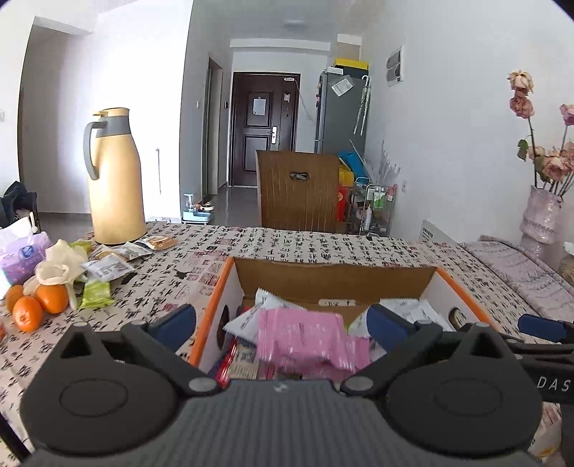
Give me the depth of point (185,202). In feet, please. Answer in JSON.
Answer: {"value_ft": 9.2}
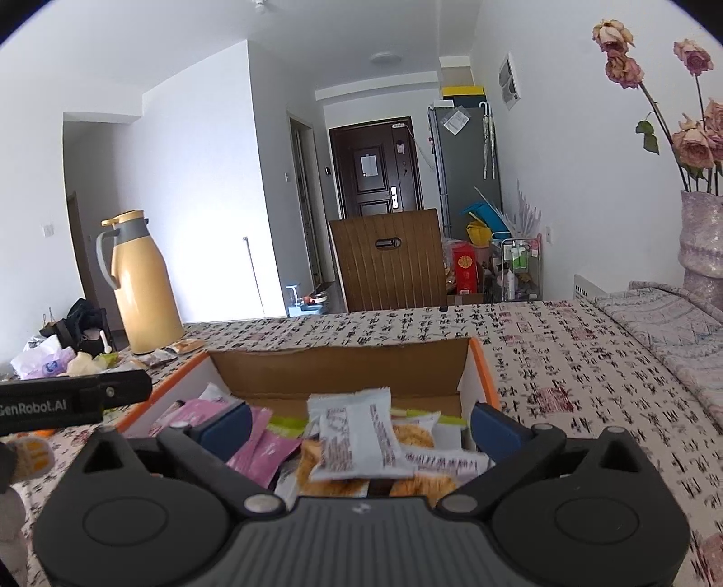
Give me the depth of point (360,205). In feet, please. Answer in JSON.
Answer: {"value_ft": 15.0}
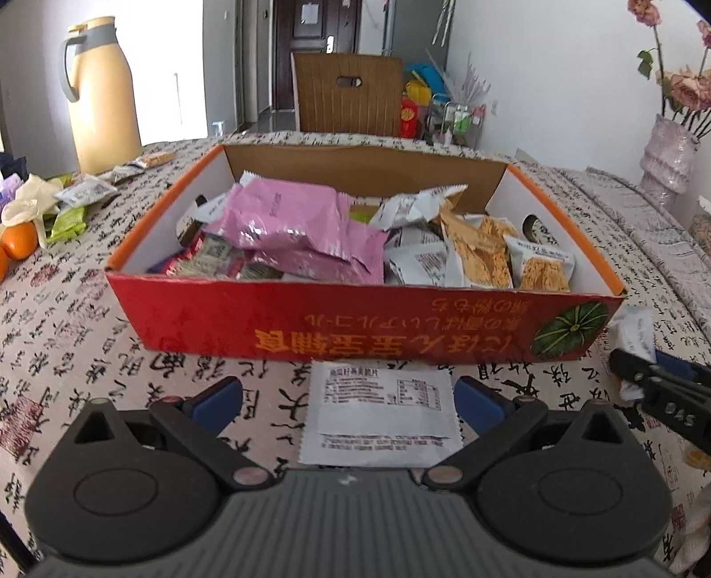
Give me the depth of point (155,127). In feet, please. Answer in JSON.
Answer: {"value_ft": 7.2}
